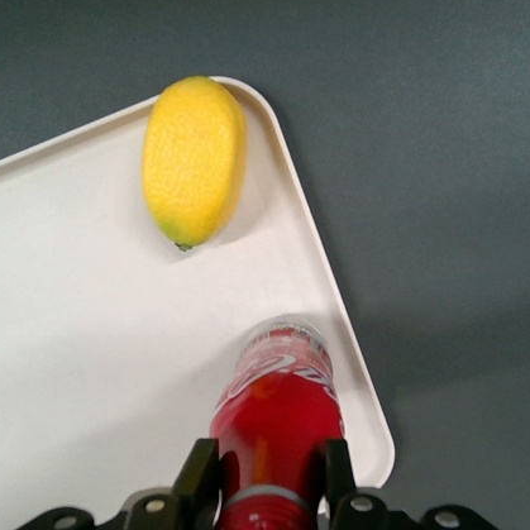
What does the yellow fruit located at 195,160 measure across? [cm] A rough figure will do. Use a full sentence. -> From the image, the width of the yellow fruit located at 195,160 is estimated at 5 cm.
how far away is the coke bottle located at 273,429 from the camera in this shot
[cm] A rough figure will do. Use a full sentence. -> The estimated depth of the coke bottle located at 273,429 from the camera is 14 cm.
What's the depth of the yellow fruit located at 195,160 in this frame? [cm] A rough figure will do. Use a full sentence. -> In camera coordinates, the yellow fruit located at 195,160 has a depth of 22 cm.
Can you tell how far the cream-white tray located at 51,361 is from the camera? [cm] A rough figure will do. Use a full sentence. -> From where the picture was taken, the cream-white tray located at 51,361 is about 29 cm away.
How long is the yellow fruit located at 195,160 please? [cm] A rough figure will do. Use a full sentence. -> The estimated length of the yellow fruit located at 195,160 is 8 cm.
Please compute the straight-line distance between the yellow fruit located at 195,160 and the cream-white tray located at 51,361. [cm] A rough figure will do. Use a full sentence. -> The segment joining the yellow fruit located at 195,160 and the cream-white tray located at 51,361 has a length of 16 cm.
